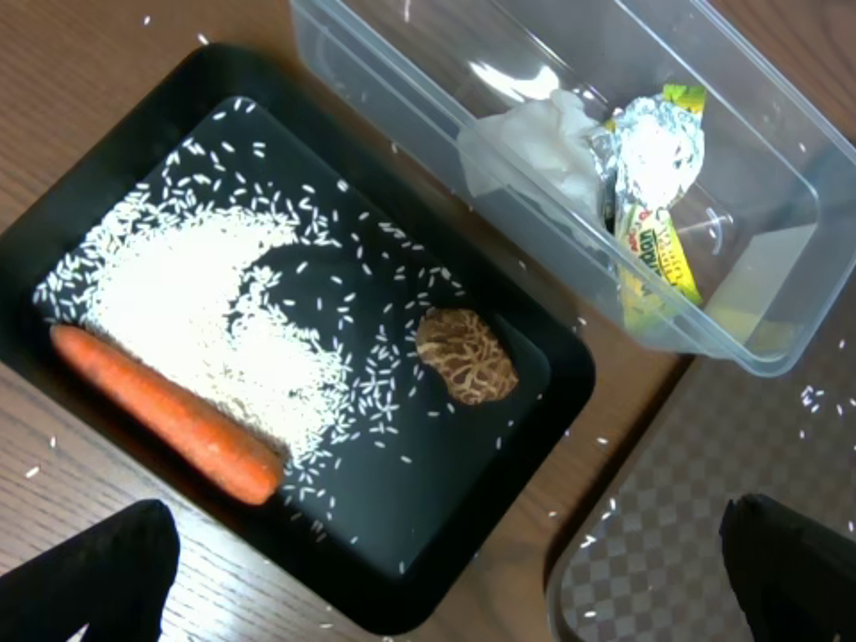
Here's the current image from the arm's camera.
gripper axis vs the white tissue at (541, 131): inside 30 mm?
no
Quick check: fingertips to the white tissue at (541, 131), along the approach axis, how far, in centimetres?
The white tissue at (541, 131) lies ahead of the gripper tips, along the gripper axis, by 28.6 cm.
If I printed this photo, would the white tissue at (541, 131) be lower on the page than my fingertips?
No.
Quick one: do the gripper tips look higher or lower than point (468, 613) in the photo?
The gripper tips are higher in the photo.
